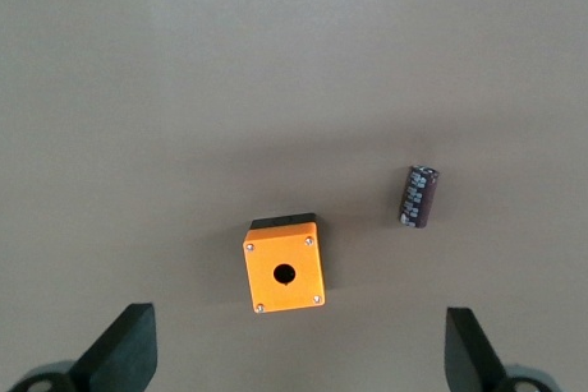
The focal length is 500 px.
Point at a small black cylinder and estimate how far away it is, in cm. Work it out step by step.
Location: (419, 196)
Edges: (411, 227), (425, 166)
Size in pixels = sqrt((425 - 411)^2 + (227 - 166)^2) = 63 px
True size ≈ 6.7 cm
Distance = focal length * true size / size in pixels = 500 * 6.7 / 63 = 53.2 cm
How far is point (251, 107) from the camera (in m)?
0.517
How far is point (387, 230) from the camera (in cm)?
54.9
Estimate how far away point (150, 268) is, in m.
0.546
